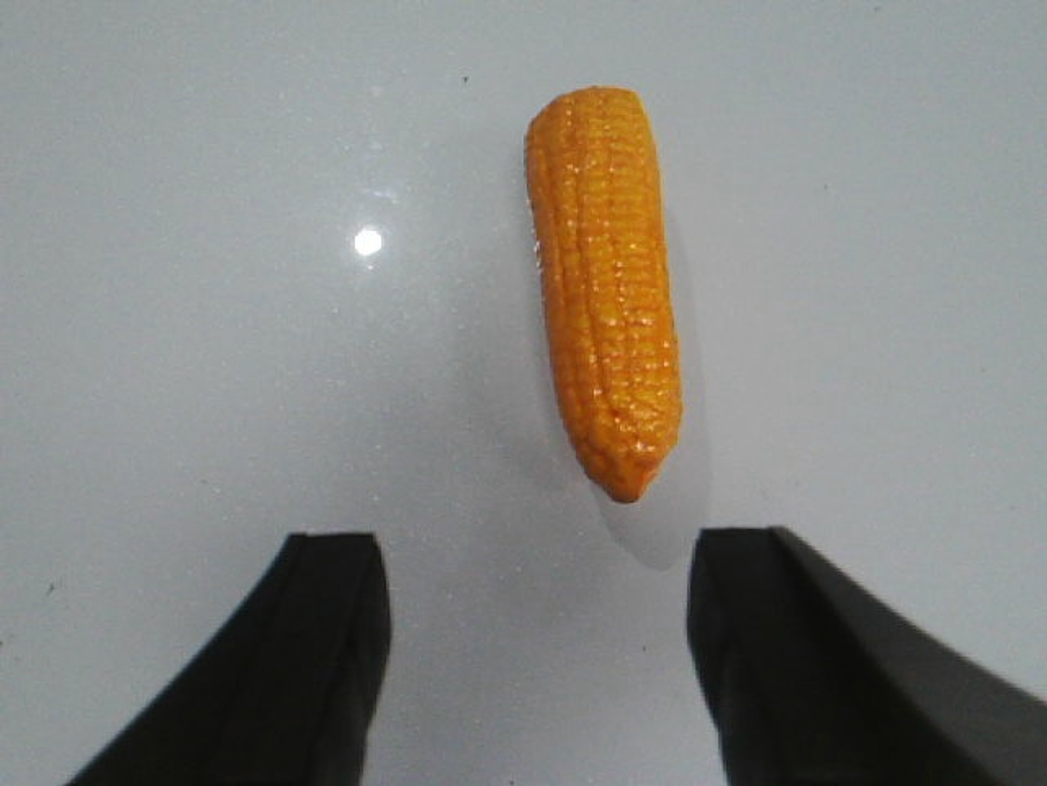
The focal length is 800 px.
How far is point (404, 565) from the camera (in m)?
0.256
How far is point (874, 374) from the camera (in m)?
0.268
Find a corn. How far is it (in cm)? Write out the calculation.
Location: (594, 189)
Opposite edges: (582, 90), (633, 499)
Size in the image = √((633 − 582)² + (499 − 90)²) = 412 px
True size ≈ 13.2 cm
Distance = focal length × true size / size in the image = 800 × 13.2 / 412 = 25.6 cm
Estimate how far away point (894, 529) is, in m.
0.250
